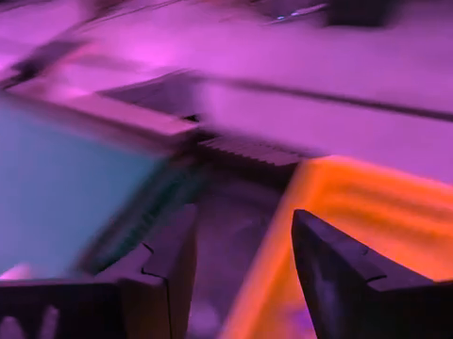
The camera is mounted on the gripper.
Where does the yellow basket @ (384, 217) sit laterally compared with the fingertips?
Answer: From here, 10.1 cm right.
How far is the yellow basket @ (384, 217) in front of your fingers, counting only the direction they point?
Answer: Roughly 8.4 cm.
